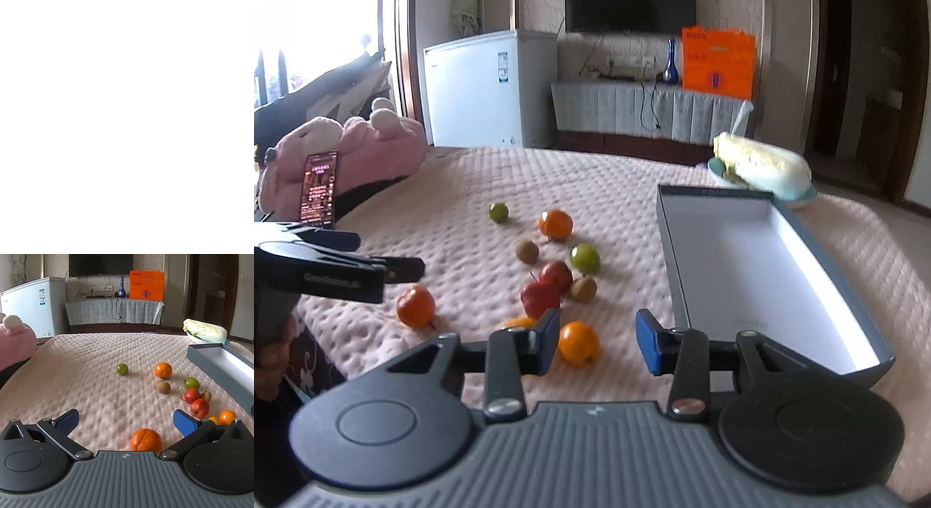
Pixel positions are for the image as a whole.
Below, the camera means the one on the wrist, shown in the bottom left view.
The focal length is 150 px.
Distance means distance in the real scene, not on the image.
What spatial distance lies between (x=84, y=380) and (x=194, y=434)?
278mm

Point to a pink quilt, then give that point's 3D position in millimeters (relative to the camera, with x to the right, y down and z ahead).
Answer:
[88, 381], at (-85, 1, 314)

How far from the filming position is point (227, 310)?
207.3 cm

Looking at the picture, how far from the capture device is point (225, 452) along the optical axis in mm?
53

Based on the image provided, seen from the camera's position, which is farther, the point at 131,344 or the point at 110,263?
the point at 110,263

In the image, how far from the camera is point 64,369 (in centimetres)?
34.7

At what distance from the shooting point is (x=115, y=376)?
33.2 centimetres

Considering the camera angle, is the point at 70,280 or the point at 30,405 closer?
the point at 30,405

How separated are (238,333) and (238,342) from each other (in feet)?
0.552

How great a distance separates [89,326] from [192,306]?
266.2 cm

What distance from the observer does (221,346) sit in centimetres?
44.3

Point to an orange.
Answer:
(145,439)

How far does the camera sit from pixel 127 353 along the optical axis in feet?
1.409

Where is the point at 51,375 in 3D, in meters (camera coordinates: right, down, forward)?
(-0.186, -0.013, 0.324)

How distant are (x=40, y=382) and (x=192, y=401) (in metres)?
0.329

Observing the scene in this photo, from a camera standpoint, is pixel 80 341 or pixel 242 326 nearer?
pixel 80 341

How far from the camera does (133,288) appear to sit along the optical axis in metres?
1.503

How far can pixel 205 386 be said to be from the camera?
0.308 metres

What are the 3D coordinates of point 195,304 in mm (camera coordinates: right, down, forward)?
(1686, -1874, 2948)
